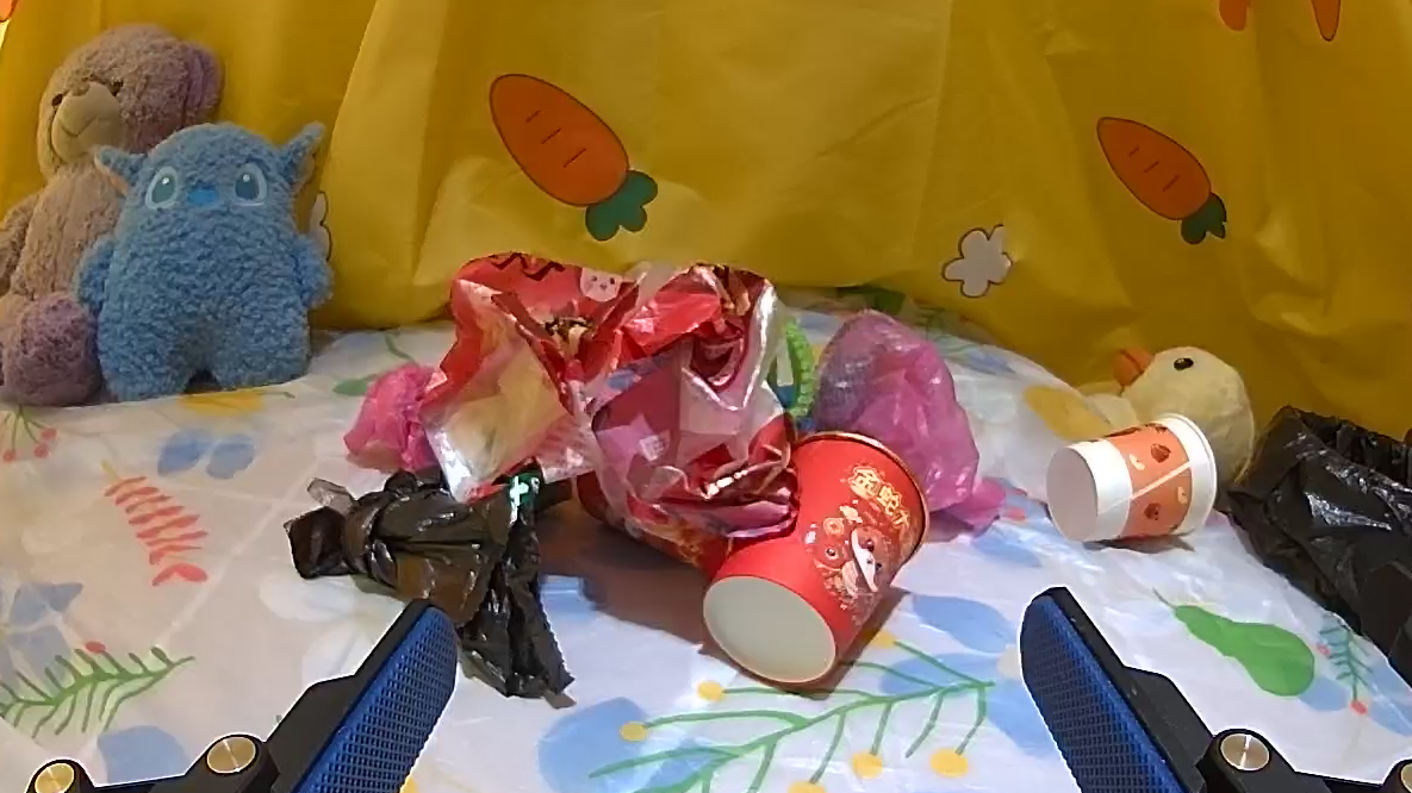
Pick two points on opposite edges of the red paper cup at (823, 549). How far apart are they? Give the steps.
True span ≈ 10.1 cm
Opposite edges: (747, 670), (887, 450)
Span in pixels = √((887 − 747)² + (670 − 450)²) = 261 px
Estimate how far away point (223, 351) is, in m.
0.41
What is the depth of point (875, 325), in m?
0.36
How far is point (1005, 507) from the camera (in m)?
0.39
